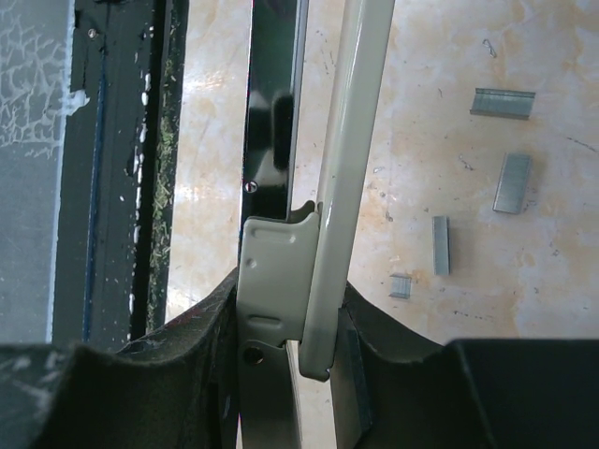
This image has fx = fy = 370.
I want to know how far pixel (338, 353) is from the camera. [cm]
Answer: roughly 10.9 centimetres
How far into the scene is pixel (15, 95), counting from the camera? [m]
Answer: roughly 0.429 metres
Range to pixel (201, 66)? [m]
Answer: roughly 0.306 metres
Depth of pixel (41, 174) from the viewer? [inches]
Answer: roughly 15.7 inches
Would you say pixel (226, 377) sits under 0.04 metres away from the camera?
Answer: no
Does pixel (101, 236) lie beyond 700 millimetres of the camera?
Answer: no
